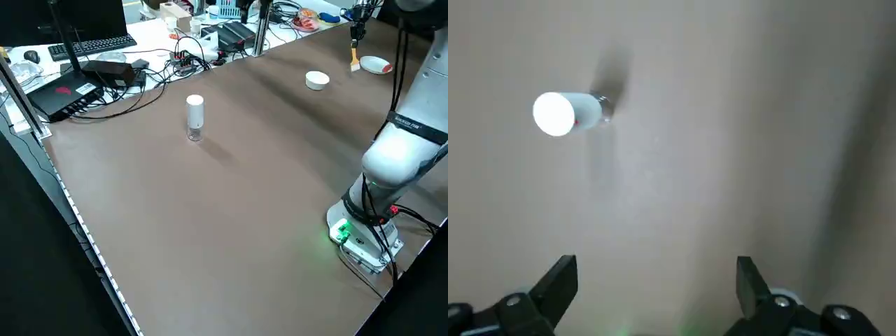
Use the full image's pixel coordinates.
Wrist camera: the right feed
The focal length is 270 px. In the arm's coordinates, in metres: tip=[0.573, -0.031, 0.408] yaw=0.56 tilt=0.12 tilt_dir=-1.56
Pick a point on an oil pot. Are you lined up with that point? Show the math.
Oil pot: at (563, 113)
Going straight down, the gripper lands at: (685, 150)
Error right in the image ≈ -0.161 m
Error up in the image ≈ 0.078 m
Image right, in the arm's axes = (cos(yaw), sin(yaw)) = (cos(0.56), sin(0.56)) = (0.847, 0.531)
Image up, in the arm's axes = (-sin(yaw), cos(yaw)) = (-0.531, 0.847)
Move = error right * image right + error up * image up = -0.161 * (0.847, 0.531) + 0.078 * (-0.531, 0.847) = (-0.178, -0.019) m
Goal = tip + move = (0.573, -0.031) + (-0.178, -0.019) = (0.395, -0.050) m
Length of the move = sqrt((-0.178)^2 + (-0.019)^2) = 0.179 m
Lined up (within 0.02 m)? 0.179 >= 0.02, so no
